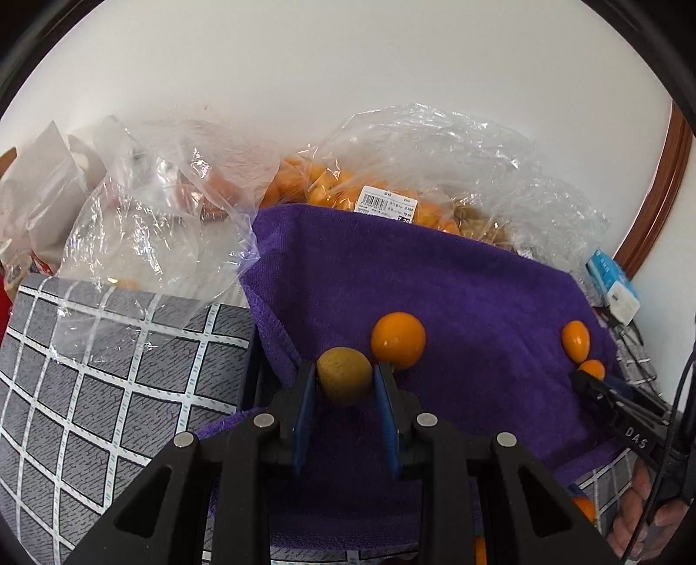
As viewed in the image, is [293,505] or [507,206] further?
[507,206]

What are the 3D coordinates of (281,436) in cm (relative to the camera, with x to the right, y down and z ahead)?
(-1.9, 4.1, 7.3)

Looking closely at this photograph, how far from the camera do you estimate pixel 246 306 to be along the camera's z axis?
0.161 m

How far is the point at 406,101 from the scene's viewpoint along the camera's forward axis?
25.1 centimetres

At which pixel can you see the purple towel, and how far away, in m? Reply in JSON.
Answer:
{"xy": [434, 283], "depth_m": 0.212}

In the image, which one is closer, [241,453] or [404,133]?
[241,453]

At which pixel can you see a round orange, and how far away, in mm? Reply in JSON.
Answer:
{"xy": [397, 340], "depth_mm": 137}

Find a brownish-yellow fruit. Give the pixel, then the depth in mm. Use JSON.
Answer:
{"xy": [343, 375], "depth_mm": 111}

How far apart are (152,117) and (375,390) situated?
438mm

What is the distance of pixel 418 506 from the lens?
0.098 meters

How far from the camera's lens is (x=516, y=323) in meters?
0.201

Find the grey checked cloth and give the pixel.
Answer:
(108, 370)

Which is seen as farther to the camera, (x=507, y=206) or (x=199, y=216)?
(x=507, y=206)

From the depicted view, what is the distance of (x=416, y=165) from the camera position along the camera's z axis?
26.5cm

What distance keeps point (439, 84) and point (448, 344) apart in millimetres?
306

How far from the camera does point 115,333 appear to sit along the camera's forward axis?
12.1cm

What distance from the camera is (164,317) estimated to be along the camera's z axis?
13.8 centimetres

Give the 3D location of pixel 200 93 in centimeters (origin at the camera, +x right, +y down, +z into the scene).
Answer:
(-18.7, -27.2, 22.9)

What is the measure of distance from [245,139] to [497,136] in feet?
1.091

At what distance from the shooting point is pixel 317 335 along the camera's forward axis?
155 mm

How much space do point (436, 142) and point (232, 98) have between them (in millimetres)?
259
